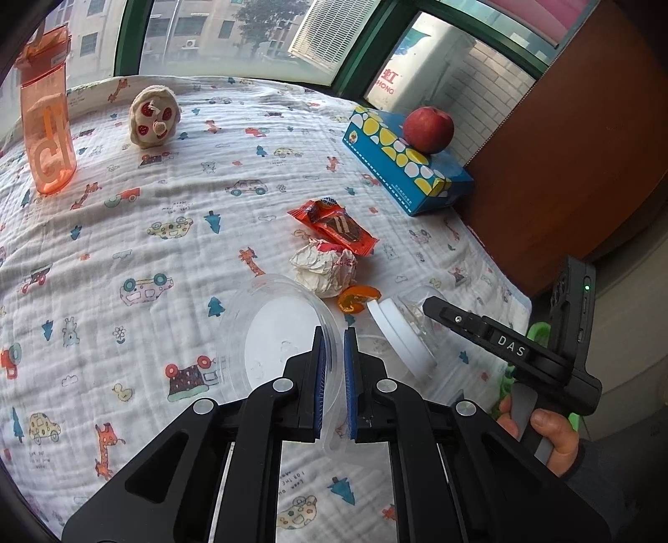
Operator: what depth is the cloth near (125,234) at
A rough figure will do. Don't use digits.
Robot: nineteen centimetres
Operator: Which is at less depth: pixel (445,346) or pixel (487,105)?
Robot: pixel (445,346)
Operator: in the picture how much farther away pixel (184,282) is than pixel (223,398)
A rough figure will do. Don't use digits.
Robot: four centimetres
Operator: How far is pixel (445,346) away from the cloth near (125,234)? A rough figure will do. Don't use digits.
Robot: thirty-eight centimetres
